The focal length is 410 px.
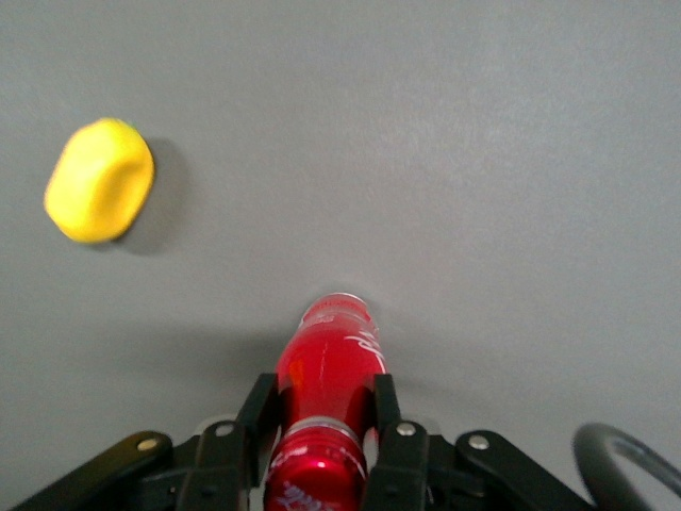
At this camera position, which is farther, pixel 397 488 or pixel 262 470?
pixel 262 470

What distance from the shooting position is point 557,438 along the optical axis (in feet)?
0.978

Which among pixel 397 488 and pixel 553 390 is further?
pixel 553 390

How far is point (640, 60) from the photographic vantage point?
0.282m

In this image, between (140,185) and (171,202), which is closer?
(140,185)

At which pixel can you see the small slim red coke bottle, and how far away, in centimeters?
(326, 405), 12.5 centimeters

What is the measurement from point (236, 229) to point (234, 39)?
0.133 metres

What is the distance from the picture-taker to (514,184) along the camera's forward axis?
289mm

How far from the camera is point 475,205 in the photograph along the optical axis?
290 mm

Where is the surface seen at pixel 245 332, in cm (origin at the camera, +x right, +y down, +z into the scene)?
(-7.3, 5.6, 29.8)

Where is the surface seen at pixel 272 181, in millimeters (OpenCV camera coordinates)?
(-51, -53, 292)

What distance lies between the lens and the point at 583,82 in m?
0.284

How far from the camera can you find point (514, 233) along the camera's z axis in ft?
0.954

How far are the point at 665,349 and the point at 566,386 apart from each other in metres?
0.076

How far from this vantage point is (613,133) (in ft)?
0.937

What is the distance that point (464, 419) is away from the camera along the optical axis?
29.8cm

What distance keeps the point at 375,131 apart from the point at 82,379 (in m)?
0.281

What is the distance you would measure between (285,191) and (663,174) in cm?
26.7
